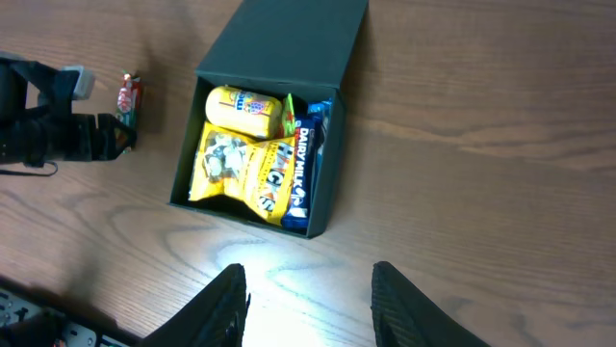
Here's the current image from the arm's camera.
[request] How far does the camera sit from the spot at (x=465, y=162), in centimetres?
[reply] 39.7 cm
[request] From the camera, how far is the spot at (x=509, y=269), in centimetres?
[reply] 37.1 cm
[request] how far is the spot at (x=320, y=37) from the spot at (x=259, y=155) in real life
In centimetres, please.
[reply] 18.2 cm
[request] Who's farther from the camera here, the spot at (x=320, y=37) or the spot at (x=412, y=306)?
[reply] the spot at (x=320, y=37)
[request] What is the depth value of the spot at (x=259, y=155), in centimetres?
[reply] 39.6 cm
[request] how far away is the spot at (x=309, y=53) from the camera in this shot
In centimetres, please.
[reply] 41.0 cm
